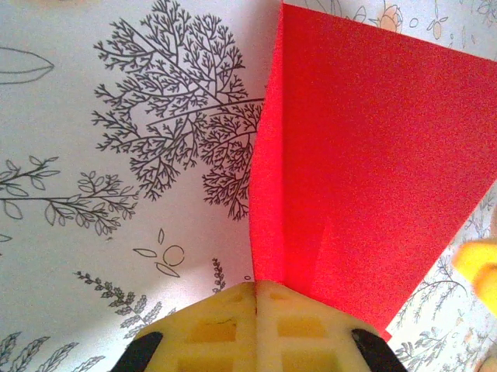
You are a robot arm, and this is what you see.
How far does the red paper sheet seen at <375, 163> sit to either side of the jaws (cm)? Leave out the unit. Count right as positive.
4

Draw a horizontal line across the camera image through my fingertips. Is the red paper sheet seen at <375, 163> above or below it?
above

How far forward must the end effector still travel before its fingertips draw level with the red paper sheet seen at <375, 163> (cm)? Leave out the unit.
3

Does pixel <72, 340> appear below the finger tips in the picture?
yes

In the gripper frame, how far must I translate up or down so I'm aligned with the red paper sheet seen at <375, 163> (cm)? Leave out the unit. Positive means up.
3

